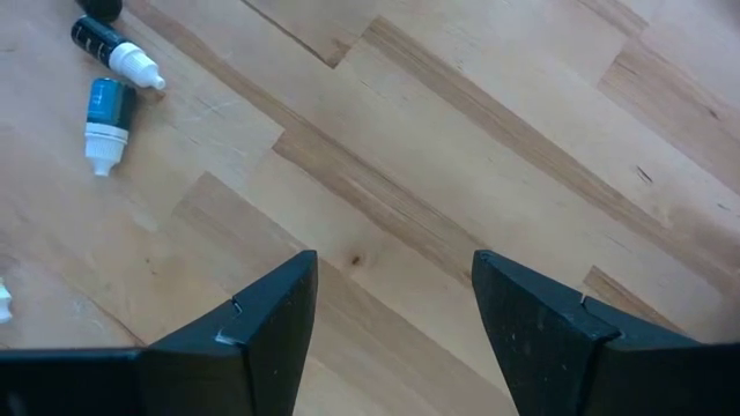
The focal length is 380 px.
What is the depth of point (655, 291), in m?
0.213
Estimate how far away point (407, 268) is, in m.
0.205
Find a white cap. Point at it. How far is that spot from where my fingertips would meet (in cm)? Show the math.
Where the fingertips would meet: pixel (405, 271), depth ~ 10.9 cm
White cap: pixel (130, 61), depth ~ 18.9 cm
Ahead = object depth - fingertip depth = 18.9 - 10.9 = 8.0 cm
Right of the fingertips ~ -13.2 cm
Down from the fingertips ~ -9.2 cm
Total distance = sqrt(ahead**2 + right**2 + down**2) = sqrt(8.0**2 + (-13.2)**2 + (-9.2)**2) = 18.0 cm
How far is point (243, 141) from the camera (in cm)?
20.5
